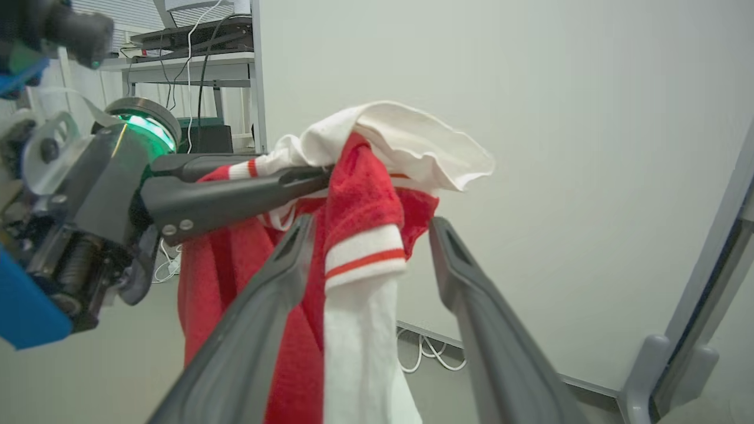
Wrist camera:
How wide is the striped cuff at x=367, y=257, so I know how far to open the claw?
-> 14 millimeters
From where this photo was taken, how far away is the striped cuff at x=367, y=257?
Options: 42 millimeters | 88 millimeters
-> 88 millimeters
